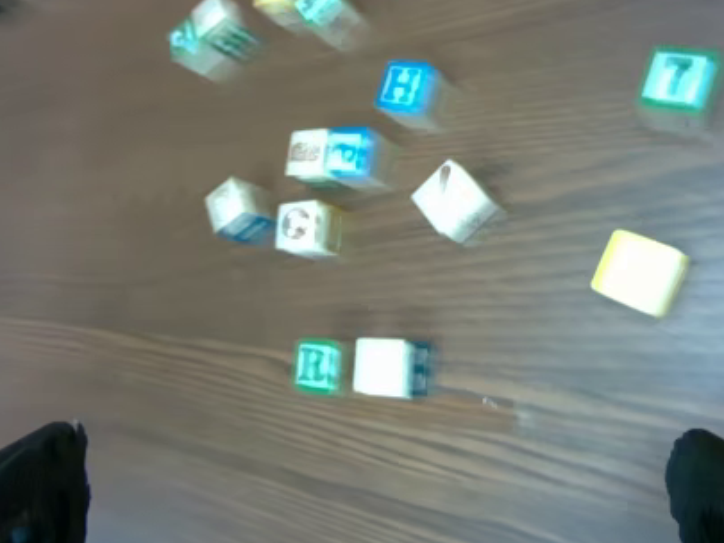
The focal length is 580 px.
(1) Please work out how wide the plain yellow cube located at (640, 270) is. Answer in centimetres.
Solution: I'd estimate 3.4cm.
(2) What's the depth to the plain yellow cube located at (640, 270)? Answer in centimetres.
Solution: Maybe 25.2cm.
